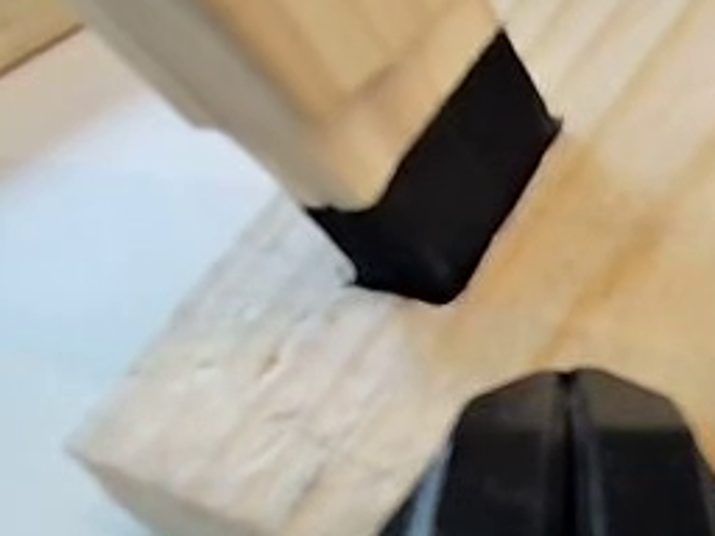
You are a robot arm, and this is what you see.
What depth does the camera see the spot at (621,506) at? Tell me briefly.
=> That's 6.6 cm.
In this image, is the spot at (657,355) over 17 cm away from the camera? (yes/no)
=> No
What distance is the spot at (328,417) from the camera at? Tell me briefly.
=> The camera is 11.1 cm from the spot at (328,417).
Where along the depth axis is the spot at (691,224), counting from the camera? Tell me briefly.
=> It's 11.3 cm away.
